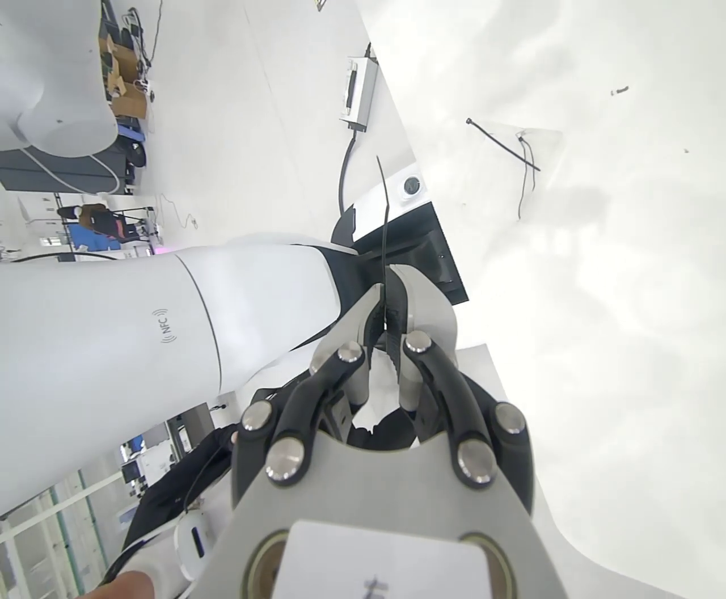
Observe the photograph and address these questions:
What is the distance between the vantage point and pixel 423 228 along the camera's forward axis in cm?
82.3

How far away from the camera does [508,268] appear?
31.7 cm

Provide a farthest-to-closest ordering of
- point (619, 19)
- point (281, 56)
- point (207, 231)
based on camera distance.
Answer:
point (207, 231) → point (281, 56) → point (619, 19)

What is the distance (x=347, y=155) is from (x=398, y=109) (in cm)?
107.2

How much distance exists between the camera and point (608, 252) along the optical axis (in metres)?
0.256

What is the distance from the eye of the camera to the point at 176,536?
0.582m

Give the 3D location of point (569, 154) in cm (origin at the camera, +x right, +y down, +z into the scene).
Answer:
(19.0, -13.0, 26.1)

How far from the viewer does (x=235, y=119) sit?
2.013 meters

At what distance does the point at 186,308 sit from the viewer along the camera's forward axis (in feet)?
0.953

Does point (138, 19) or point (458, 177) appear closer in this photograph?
point (458, 177)

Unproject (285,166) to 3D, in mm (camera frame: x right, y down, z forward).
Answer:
(-678, -774, 1715)

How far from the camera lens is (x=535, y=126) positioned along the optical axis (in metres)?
0.275

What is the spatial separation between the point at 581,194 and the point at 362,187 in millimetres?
1179

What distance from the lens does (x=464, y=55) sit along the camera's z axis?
0.305 meters

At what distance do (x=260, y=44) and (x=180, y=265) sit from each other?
6.763 ft

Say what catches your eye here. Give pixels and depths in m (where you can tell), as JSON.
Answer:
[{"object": "grey power box", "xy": [358, 94], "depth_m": 1.135}, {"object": "thin black zip tie", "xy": [385, 240]}]

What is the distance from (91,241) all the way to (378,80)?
5.209m

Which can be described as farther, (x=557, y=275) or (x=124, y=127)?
(x=124, y=127)
